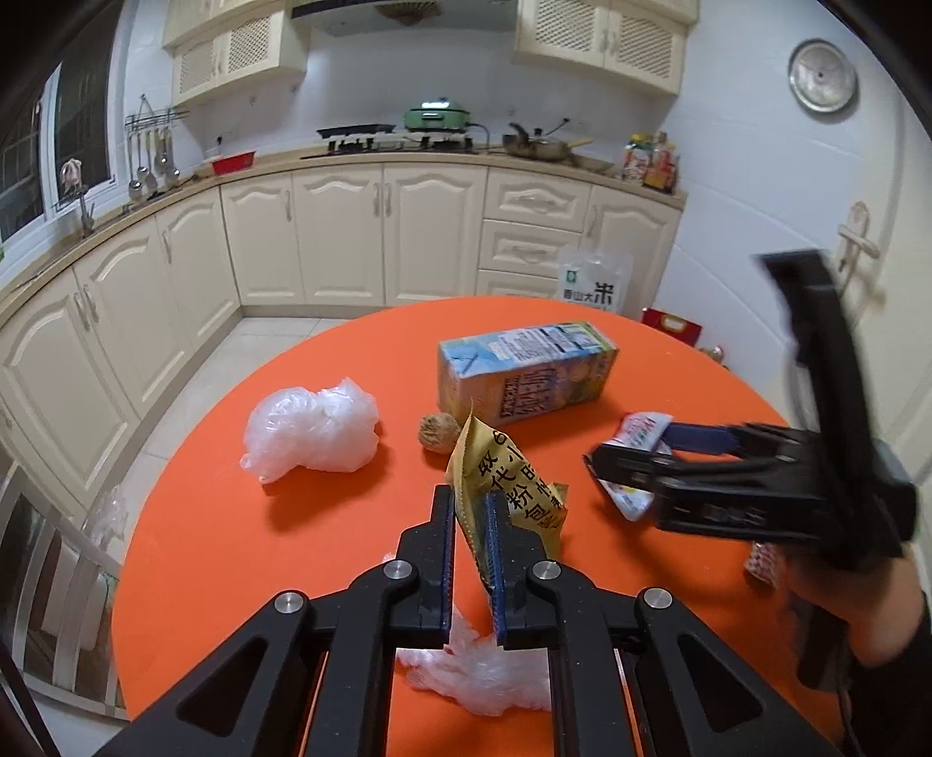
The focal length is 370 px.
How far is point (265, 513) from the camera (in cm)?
19.0
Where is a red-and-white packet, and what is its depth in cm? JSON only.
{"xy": [763, 562], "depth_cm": 16.6}
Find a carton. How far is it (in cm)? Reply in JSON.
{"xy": [523, 372], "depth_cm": 23.4}
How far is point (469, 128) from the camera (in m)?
1.453
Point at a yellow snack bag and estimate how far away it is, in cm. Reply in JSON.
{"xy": [506, 477], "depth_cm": 13.8}
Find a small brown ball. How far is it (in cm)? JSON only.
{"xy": [436, 432], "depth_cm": 22.3}
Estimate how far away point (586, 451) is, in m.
0.249
